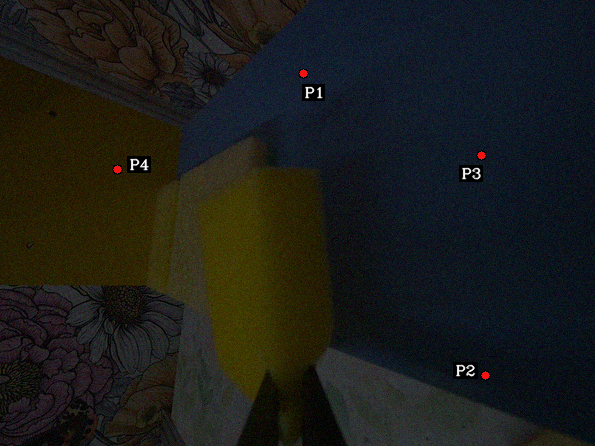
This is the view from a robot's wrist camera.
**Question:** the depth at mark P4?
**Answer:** 29.1 cm

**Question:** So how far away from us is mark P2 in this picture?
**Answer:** 7.8 cm

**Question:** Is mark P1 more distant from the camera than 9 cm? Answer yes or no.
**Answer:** yes

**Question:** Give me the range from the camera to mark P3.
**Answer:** 8.8 cm

